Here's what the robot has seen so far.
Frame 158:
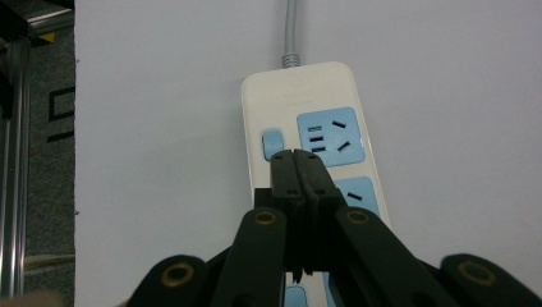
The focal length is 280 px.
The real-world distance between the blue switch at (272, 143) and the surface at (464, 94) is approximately 14 cm.
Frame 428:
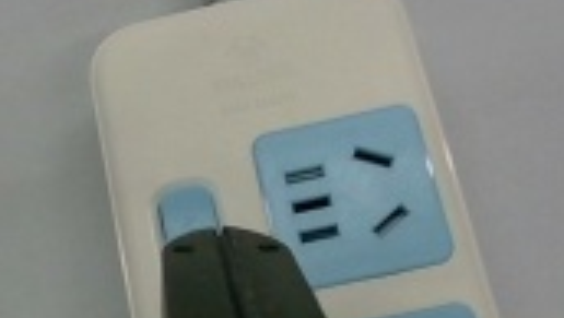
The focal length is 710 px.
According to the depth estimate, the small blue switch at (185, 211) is 15 cm from the camera.
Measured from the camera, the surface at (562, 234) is 18 cm away.
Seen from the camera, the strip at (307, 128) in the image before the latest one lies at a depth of 16 cm.
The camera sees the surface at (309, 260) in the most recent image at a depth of 14 cm.
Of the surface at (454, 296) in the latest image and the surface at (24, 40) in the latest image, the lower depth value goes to the surface at (454, 296) in the latest image.
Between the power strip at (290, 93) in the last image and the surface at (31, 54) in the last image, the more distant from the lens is the surface at (31, 54) in the last image.
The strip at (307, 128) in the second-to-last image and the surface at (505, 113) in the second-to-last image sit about 14 cm from each other.
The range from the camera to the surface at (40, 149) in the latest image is 18 cm.
